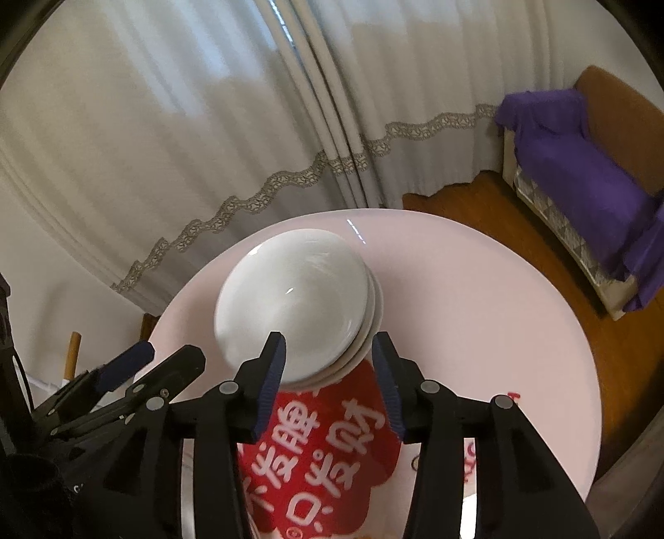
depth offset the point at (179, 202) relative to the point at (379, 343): 73.6 centimetres
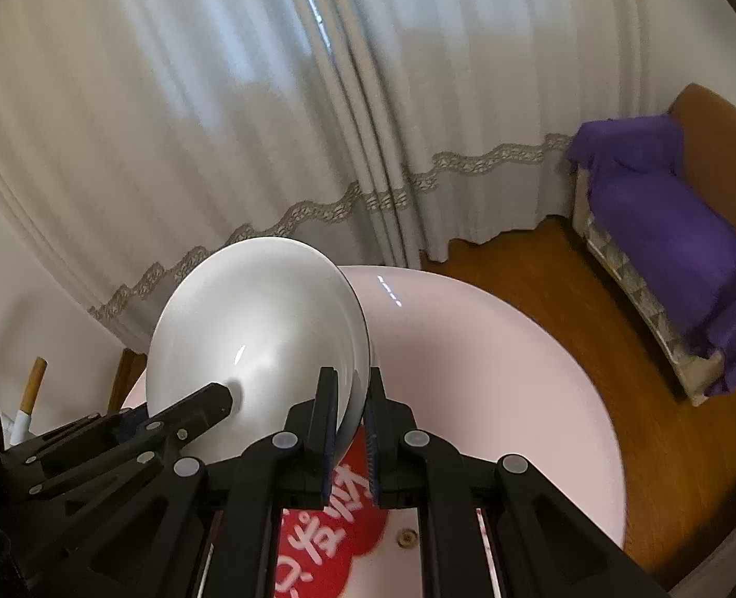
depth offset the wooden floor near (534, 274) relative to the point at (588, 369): 28.3 centimetres
